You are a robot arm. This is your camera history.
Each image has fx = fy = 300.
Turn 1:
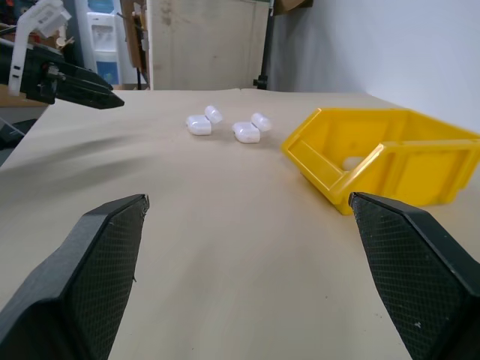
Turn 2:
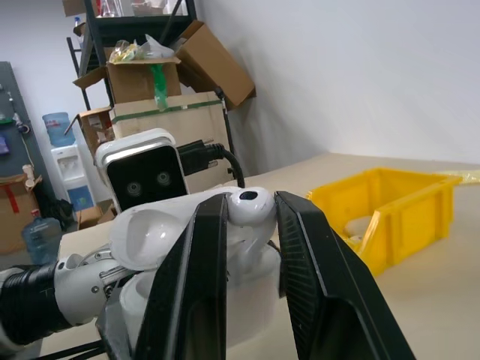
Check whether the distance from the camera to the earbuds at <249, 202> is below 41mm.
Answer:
no
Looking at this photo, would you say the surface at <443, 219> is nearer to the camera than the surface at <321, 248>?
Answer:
no
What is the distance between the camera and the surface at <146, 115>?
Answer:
around 961mm
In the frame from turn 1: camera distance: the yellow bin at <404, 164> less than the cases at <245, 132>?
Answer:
yes
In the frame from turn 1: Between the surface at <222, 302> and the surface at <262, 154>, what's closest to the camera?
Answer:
the surface at <222, 302>
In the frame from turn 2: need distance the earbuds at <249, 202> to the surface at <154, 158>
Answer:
around 104mm
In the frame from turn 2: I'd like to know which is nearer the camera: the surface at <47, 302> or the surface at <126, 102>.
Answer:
the surface at <47, 302>
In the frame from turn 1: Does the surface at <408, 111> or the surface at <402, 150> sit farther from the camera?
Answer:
the surface at <408, 111>
